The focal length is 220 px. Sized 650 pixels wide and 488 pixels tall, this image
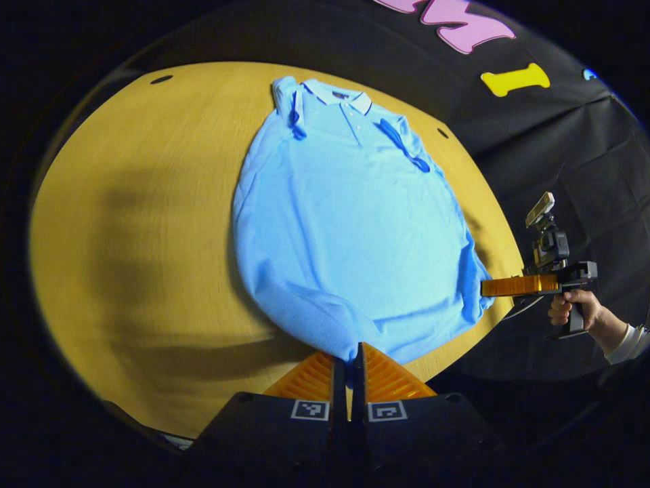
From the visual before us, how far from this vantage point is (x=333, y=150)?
0.872 ft

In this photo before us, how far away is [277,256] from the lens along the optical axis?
6.83 inches

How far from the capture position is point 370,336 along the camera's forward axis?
0.165 meters

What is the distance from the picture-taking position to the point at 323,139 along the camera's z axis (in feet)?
0.888

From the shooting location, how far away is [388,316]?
0.640ft

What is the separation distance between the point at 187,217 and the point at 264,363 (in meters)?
0.141

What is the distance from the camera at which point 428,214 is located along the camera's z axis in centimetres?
29.5

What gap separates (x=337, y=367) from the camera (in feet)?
0.335

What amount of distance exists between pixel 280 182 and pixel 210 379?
0.668 ft

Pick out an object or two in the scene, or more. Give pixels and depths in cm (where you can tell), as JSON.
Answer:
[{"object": "round wooden table", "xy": [143, 223]}, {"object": "light blue polo shirt", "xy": [353, 230], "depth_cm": 22.1}]

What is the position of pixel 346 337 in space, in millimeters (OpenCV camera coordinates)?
(12, 67, 128)

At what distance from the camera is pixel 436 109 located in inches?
22.41

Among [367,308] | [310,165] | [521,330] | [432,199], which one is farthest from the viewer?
[521,330]

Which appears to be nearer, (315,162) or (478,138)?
(315,162)

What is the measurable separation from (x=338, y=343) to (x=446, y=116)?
2.988 ft

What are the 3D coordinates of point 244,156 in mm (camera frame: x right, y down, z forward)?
(-88, -103, 203)

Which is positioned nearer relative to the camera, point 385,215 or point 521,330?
point 385,215
